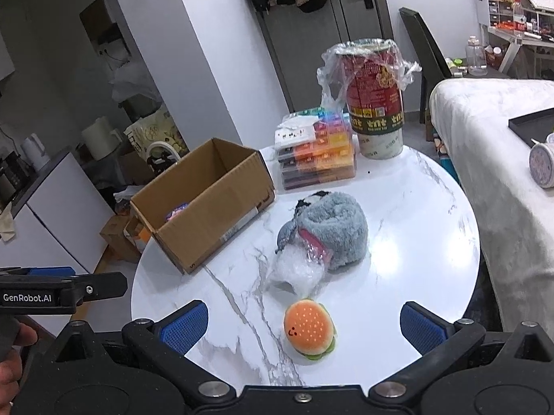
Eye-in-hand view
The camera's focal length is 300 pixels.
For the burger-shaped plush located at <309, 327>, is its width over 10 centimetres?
No
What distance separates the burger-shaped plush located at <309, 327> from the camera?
29.8 centimetres
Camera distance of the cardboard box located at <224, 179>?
42.6 centimetres
